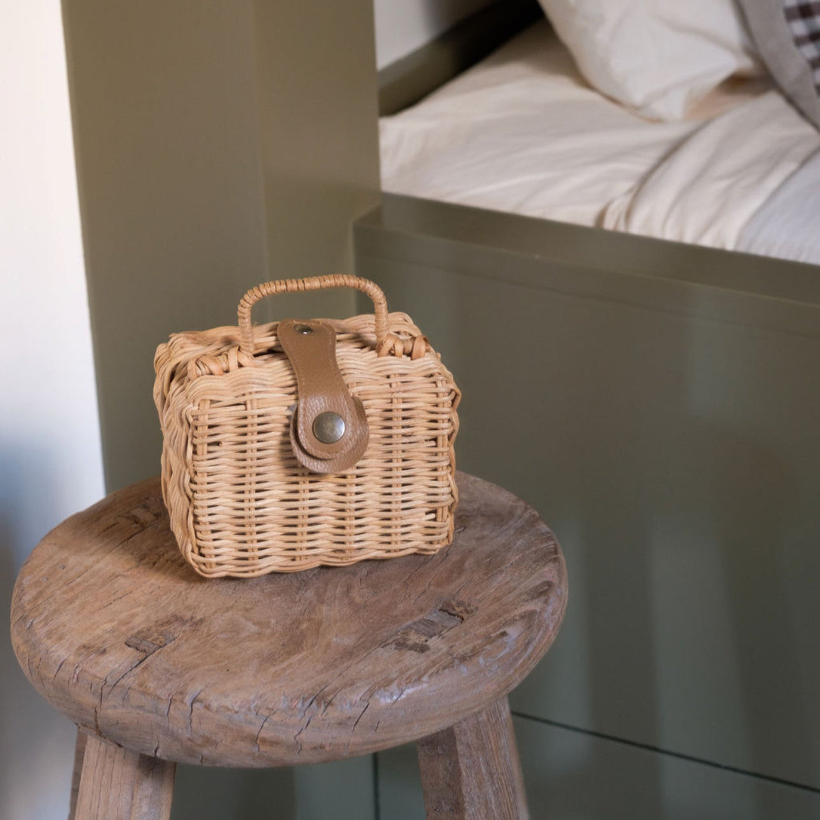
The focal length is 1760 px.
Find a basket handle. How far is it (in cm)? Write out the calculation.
Location: (308, 285)
Edge pixels: (238, 308), (384, 293)
Size in pixels = sqrt((384 - 238)^2 + (308 - 293)^2) = 147 px
Actual size ≈ 8.4 cm
Depth = focal length * actual size / size in pixels = 1760 * 8.4 / 147 = 100.6 cm
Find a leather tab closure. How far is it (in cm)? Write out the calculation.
Location: (322, 401)
Edge pixels: (302, 322), (339, 471)
Size in pixels = sqrt((339 - 302)^2 + (471 - 322)^2) = 154 px
Actual size ≈ 8.5 cm
Depth = focal length * actual size / size in pixels = 1760 * 8.5 / 154 = 97.1 cm
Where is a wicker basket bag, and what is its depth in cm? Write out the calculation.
Location: (307, 438)
Edge pixels: (164, 450), (457, 428)
Size in pixels = sqrt((457 - 164)^2 + (450 - 428)^2) = 294 px
Actual size ≈ 16.7 cm
Depth = focal length * actual size / size in pixels = 1760 * 16.7 / 294 = 100.0 cm
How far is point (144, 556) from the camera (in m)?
1.04
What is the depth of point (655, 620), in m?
1.34
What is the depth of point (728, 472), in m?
1.26
